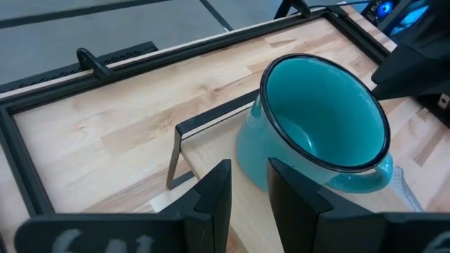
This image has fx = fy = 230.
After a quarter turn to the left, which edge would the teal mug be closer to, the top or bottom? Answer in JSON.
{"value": "top"}
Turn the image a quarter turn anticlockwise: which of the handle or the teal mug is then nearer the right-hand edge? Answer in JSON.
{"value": "the handle"}
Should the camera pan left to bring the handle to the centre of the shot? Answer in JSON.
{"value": "no"}
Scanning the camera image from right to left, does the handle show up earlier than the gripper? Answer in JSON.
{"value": "yes"}
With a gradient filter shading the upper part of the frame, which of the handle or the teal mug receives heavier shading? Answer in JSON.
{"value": "the teal mug"}
